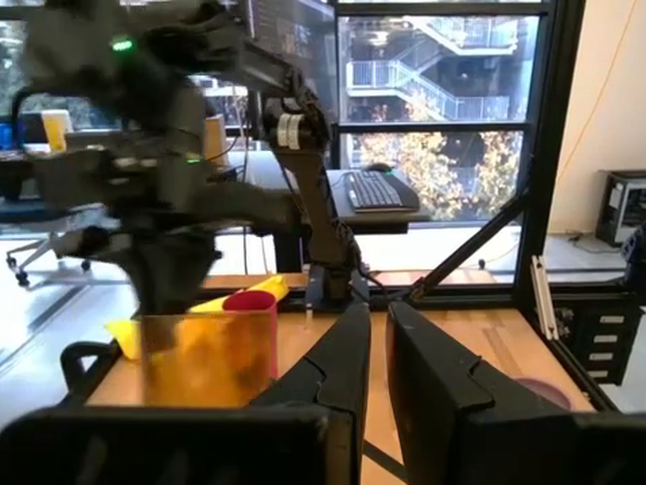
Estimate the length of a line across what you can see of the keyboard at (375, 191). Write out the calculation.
Actual span: about 20.4 cm
Opposite edges: (348, 192), (412, 190)
Span in pixels = sqrt((412 - 348)^2 + (192 - 190)^2) = 64 px
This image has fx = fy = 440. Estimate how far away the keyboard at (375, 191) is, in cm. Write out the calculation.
Depth = focal length * actual span / span in pixels = 440 * 20.4 / 64 = 140.2 cm
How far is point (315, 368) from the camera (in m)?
0.069
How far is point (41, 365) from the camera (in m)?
2.208
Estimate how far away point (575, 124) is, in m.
3.340
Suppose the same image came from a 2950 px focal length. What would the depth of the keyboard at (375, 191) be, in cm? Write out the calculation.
Depth = focal length * actual span / span in pixels = 2950 * 20.4 / 64 = 940.3 cm
